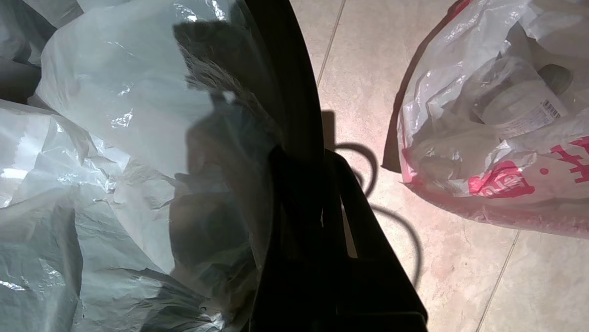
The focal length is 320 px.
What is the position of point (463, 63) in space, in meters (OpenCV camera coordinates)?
(0.180, -0.109, 0.348)

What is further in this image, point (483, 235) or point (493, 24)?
point (483, 235)

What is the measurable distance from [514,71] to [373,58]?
0.146m

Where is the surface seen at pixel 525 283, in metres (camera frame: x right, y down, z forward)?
(0.303, 0.153, 0.424)

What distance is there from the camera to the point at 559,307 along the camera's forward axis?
431 millimetres

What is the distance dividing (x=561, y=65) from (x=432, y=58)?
0.117 m

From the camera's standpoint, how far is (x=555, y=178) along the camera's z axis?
194mm

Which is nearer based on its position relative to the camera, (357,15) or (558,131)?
(558,131)

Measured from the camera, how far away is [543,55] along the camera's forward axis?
1.059 feet

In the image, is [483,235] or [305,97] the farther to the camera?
[483,235]

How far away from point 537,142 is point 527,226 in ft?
0.177

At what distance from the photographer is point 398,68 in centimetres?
38.5

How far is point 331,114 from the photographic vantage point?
384 millimetres

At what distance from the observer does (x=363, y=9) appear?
0.372m

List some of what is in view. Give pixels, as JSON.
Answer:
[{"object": "new bag", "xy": [92, 165]}]

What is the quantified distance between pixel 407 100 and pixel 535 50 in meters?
0.127

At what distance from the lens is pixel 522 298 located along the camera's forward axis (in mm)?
427

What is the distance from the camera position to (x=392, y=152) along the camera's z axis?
39.3cm
